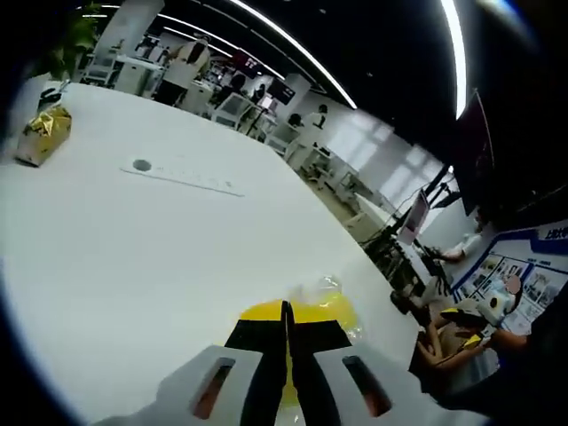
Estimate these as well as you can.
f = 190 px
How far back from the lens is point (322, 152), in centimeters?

476.6 cm

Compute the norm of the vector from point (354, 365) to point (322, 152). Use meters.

5.090 m

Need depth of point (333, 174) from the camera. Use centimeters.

489.4 cm

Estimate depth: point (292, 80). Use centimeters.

566.6 cm

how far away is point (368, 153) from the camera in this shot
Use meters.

4.774 m

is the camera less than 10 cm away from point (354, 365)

Yes

